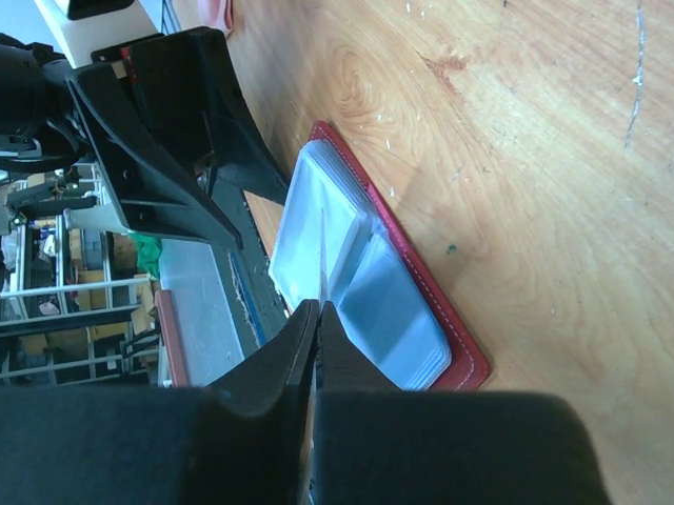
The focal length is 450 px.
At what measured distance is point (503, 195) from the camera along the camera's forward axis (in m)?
0.145

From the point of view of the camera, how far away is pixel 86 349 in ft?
15.920

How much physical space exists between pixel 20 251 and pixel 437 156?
206.90 inches

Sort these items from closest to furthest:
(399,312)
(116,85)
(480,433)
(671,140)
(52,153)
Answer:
(480,433) < (671,140) < (399,312) < (116,85) < (52,153)

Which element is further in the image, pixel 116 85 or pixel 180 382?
pixel 180 382

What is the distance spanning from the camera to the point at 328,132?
238mm

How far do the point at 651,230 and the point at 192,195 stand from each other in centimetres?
21.8

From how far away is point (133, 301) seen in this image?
4608 millimetres

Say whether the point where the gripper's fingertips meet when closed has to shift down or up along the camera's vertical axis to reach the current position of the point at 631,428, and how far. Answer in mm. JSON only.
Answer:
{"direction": "down", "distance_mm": 26}

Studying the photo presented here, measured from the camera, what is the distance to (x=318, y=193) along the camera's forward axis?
22.9 centimetres

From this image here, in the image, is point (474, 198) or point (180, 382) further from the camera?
point (180, 382)

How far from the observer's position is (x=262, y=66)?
33.4cm

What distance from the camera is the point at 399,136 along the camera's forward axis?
19.2 centimetres

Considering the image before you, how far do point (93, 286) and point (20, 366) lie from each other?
1.302 metres

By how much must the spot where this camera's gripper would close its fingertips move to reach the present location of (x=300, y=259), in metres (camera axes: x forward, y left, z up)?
(0.104, 0.014, 0.015)

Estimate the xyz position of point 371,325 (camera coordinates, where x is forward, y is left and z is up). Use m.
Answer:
(0.208, -0.016, -0.033)

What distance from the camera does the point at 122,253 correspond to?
4703 mm

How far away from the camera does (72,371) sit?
4838mm

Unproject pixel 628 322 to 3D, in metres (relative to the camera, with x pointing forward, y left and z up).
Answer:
(0.114, -0.073, -0.018)

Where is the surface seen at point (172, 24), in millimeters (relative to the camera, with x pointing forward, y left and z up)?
(646, 237, 329)

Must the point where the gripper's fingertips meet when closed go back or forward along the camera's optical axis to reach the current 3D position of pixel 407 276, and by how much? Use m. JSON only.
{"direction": "forward", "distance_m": 0.037}

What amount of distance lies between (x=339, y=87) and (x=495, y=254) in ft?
0.427

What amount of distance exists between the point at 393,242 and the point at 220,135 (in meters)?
0.165

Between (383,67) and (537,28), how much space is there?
0.263 ft

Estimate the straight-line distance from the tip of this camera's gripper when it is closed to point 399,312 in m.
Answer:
0.051

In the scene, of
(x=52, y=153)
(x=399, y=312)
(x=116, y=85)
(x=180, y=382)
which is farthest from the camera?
(x=180, y=382)

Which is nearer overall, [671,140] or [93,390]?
[93,390]
